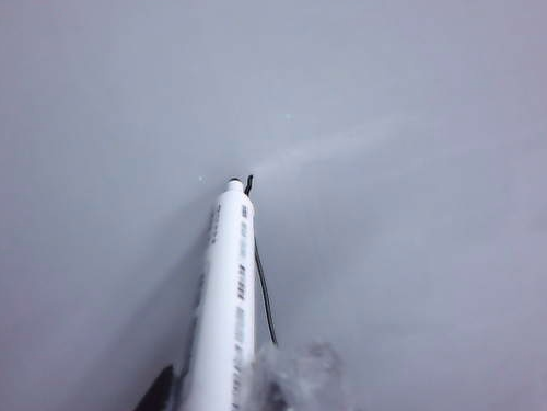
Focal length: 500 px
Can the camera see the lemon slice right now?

no

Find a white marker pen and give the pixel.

(228, 317)

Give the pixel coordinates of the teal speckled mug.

no teal speckled mug in this image

